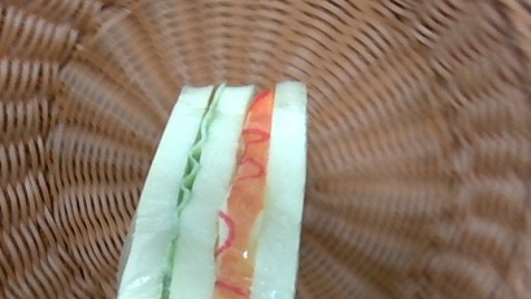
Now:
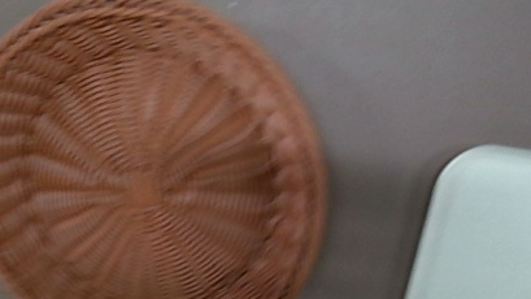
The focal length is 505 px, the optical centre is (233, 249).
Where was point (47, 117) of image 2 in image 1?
[123, 19]
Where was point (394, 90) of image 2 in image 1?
out of view
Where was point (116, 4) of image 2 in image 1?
out of view
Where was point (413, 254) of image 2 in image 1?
out of view
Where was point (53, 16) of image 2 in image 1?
out of view
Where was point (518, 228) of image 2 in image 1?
out of view
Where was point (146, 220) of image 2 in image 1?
hidden
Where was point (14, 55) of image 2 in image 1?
out of view
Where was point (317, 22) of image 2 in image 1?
out of view
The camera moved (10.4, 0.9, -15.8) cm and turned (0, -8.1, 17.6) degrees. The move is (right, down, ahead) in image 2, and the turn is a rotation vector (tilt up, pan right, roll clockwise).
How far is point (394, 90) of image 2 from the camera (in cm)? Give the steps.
Match in image 1: out of view, so can't triangulate
Depth by eye ≈ 38.0 cm
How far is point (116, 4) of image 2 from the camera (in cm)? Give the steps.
Match in image 1: out of view, so can't triangulate
Depth by eye ≈ 33.8 cm
